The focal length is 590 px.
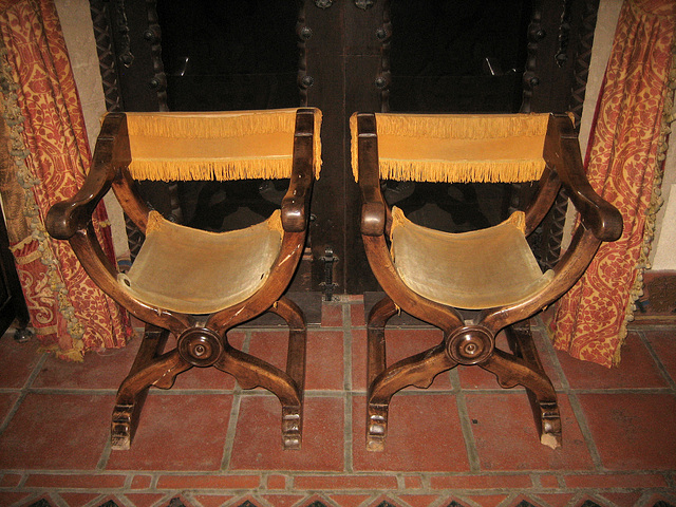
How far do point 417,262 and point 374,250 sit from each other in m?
0.30

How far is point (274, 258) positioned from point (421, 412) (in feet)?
2.65

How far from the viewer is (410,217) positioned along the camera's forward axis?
2.64m

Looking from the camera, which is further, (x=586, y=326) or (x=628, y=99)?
(x=586, y=326)

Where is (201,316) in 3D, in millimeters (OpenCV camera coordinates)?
(-493, 226, 2113)

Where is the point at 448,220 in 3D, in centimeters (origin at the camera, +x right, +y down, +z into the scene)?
(50, -15, 265)

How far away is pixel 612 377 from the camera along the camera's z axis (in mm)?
2342

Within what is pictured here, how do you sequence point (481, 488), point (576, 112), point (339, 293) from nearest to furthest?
point (481, 488)
point (576, 112)
point (339, 293)

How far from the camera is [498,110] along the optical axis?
2.39 meters

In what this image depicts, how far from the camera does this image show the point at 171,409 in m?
2.21

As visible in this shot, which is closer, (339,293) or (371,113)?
(371,113)

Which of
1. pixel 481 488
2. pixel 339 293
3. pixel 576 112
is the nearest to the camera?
pixel 481 488

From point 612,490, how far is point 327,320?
1273 millimetres

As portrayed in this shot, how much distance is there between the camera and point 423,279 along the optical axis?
1.94m

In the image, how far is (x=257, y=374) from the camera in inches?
80.7

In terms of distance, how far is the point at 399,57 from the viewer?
227cm

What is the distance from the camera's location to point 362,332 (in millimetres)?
2564

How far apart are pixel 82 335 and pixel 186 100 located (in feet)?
3.43

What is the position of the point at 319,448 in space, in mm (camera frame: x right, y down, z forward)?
(-65, 683, 2055)

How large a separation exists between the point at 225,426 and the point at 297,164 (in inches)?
38.8

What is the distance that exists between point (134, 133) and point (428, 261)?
115 centimetres

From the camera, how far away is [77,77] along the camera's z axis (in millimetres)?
2305
